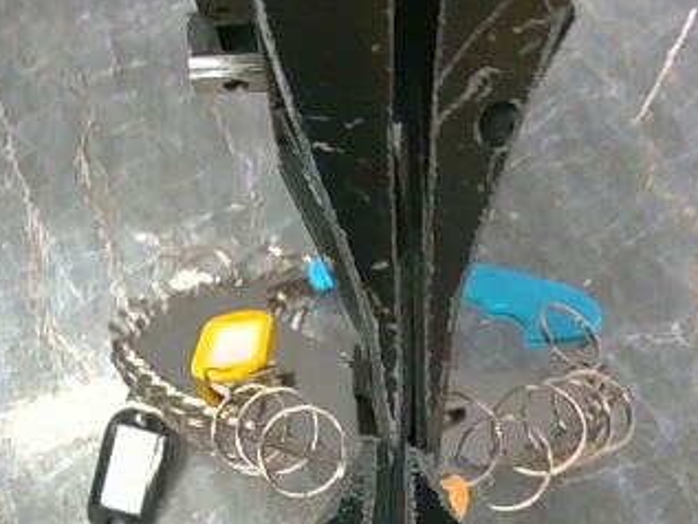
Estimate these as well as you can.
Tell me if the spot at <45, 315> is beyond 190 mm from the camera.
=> Yes.
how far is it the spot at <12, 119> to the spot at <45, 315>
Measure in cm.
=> 8.5 cm.
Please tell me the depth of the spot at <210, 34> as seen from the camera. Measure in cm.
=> 19.8 cm.
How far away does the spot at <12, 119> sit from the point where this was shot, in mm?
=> 358 mm.
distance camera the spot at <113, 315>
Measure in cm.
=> 32.8 cm.
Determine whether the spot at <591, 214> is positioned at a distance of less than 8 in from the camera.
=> No.
